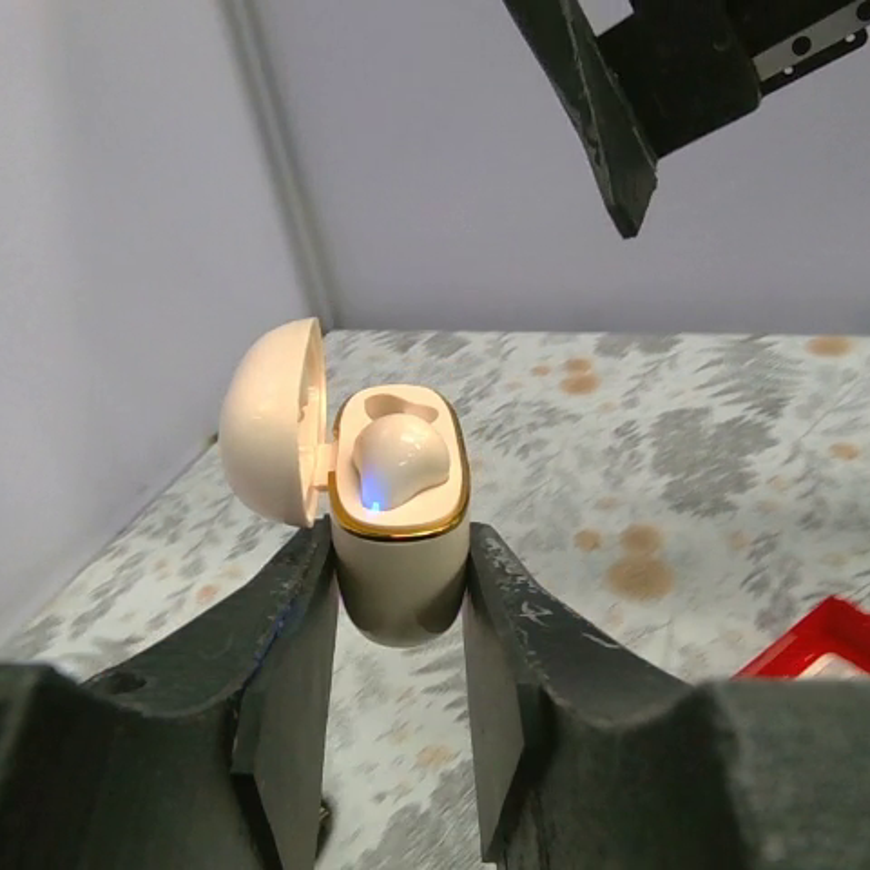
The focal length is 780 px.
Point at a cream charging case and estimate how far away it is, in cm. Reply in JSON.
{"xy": [403, 544], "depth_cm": 11.6}
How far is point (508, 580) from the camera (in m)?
0.110
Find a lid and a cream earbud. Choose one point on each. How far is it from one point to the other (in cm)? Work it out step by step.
Lid: at (274, 452), depth ≈ 11.1 cm
Cream earbud: at (403, 461), depth ≈ 11.8 cm
Offset across the image ≈ 1.8 cm
Depth offset = 11.8 - 11.1 = 0.7 cm
Straight-line distance = sqrt(offset across the image^2 + depth offset^2) = sqrt(1.8^2 + 0.7^2) = 1.9 cm
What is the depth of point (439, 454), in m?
0.121
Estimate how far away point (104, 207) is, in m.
0.712
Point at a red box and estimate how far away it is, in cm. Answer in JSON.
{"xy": [840, 638], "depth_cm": 46.0}
